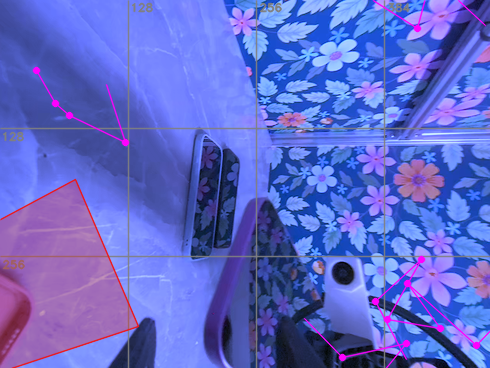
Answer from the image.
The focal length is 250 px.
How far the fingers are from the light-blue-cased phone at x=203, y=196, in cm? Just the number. 23.5
